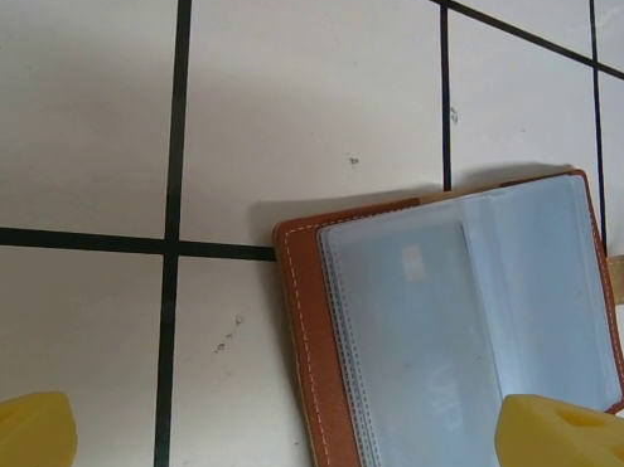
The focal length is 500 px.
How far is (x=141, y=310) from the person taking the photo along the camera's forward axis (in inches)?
4.75

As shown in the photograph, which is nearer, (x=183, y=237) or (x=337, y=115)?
(x=183, y=237)

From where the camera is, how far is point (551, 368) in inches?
7.47

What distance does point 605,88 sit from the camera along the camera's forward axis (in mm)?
246

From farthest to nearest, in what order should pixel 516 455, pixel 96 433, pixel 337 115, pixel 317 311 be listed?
pixel 337 115 > pixel 317 311 > pixel 96 433 > pixel 516 455

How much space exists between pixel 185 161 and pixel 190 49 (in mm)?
31

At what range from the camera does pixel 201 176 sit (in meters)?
0.13

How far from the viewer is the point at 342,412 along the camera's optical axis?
0.456 feet

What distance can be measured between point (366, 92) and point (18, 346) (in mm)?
125

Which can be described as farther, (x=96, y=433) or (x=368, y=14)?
(x=368, y=14)

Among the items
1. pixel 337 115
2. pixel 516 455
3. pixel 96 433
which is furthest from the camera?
pixel 337 115

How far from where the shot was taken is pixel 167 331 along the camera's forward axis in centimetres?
12.3

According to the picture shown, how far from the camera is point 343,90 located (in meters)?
0.16

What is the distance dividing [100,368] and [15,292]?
0.085ft

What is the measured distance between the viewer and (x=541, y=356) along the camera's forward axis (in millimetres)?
186

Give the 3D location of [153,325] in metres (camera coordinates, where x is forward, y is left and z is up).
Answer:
(0.122, 0.040, -0.023)

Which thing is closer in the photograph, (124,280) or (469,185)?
(124,280)

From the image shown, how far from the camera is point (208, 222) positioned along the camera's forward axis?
0.433 ft

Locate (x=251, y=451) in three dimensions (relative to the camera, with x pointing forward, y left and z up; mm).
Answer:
(133, 16, -59)

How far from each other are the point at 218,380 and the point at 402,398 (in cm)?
5.5

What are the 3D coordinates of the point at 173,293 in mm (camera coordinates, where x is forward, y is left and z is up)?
(125, 35, -15)

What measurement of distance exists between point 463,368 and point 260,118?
10.1 centimetres

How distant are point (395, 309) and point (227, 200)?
59 mm
